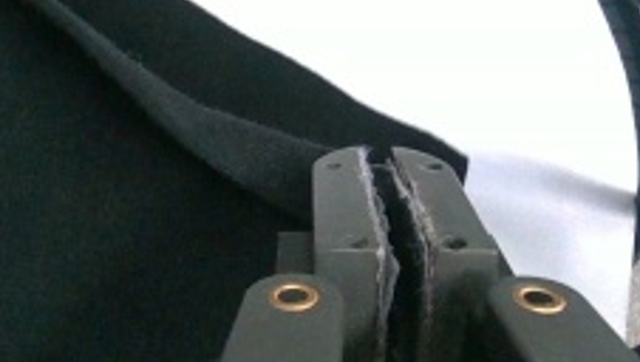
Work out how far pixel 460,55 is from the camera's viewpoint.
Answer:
Roughly 0.261 metres
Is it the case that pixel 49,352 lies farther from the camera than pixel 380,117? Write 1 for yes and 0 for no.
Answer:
0
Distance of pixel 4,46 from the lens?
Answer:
Roughly 0.188 metres
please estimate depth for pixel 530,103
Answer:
Roughly 0.264 metres
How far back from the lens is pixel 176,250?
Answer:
Roughly 0.180 metres
